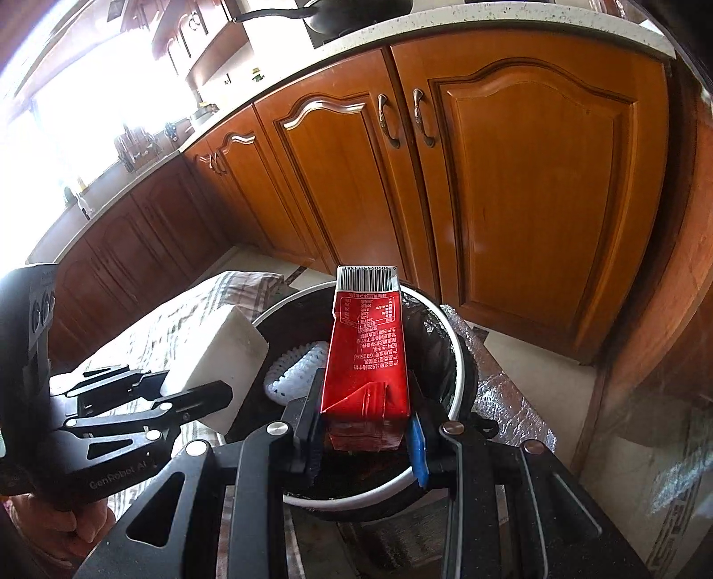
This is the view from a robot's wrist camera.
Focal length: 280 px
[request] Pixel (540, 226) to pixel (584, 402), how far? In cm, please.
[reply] 45.7 centimeters
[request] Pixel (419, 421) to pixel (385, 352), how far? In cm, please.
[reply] 3.3 centimeters
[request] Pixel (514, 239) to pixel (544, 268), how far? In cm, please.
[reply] 8.6 centimeters
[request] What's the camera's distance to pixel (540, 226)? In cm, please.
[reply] 40.0 centimeters
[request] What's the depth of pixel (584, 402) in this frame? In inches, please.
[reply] 18.9 inches
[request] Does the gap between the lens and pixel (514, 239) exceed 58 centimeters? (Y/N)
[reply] N
